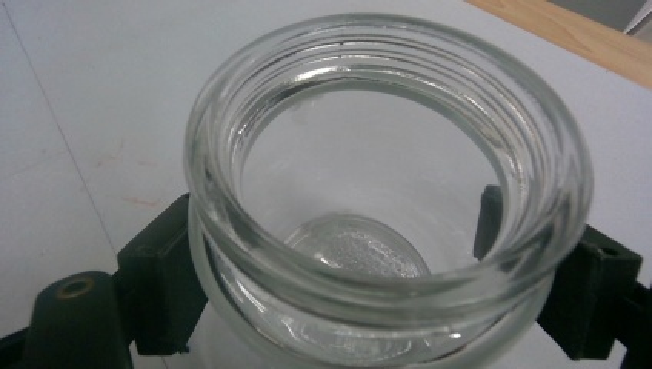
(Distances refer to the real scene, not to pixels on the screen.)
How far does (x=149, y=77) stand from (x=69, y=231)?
0.111 metres

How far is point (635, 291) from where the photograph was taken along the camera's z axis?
0.217ft

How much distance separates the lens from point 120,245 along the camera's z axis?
0.490ft

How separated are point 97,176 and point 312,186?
0.111m

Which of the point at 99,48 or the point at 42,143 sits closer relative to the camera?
the point at 42,143

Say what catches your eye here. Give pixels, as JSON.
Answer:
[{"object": "open glass jar", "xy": [385, 191]}]

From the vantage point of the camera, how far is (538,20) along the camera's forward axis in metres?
0.291

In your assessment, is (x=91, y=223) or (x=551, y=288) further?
(x=91, y=223)

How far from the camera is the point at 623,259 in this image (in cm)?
6.4

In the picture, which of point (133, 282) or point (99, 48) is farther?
point (99, 48)

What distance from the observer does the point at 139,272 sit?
0.209 ft

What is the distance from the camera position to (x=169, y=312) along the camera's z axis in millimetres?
67

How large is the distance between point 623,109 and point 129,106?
0.298m

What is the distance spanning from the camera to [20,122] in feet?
0.634

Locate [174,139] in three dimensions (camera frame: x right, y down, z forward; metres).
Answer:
(-0.084, -0.025, 0.186)

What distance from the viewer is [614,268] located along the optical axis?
6.5 cm

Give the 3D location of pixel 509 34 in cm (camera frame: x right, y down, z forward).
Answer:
(13.6, -11.1, 24.5)

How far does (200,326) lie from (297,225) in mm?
58
